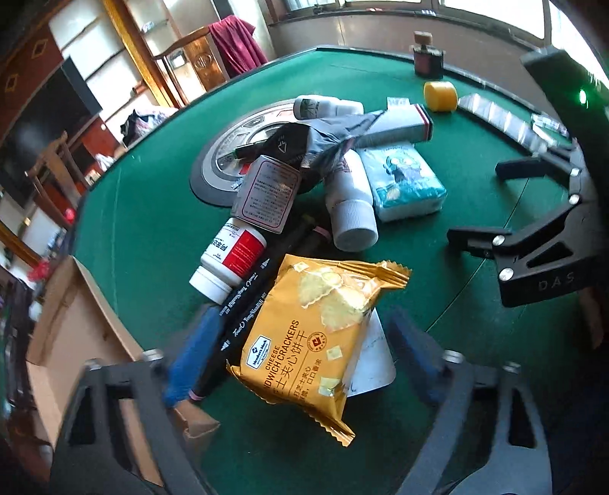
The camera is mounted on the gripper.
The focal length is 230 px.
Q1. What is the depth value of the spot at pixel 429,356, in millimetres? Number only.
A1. 68

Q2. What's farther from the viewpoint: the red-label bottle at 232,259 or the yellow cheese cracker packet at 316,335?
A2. red-label bottle

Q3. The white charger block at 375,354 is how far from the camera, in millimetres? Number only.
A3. 100

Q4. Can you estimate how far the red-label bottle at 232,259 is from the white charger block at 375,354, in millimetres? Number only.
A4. 102

